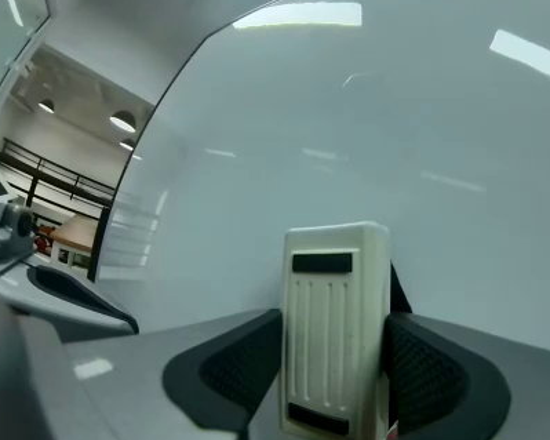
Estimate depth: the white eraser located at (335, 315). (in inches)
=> about 3.6 in
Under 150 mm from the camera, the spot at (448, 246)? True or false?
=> true
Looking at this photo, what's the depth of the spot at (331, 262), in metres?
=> about 0.093 m
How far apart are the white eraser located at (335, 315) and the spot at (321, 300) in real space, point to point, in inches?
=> about 0.4 in
